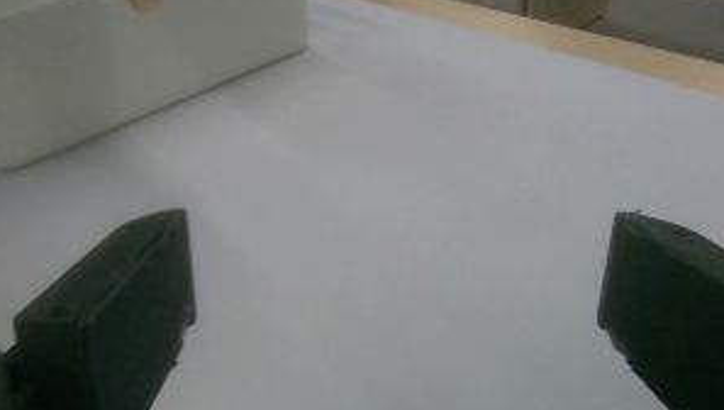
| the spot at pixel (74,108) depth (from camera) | 35 cm |
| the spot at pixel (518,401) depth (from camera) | 20 cm |
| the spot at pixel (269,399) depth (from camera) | 21 cm |
